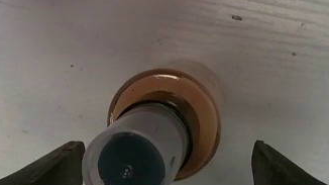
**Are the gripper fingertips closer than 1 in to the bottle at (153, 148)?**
no

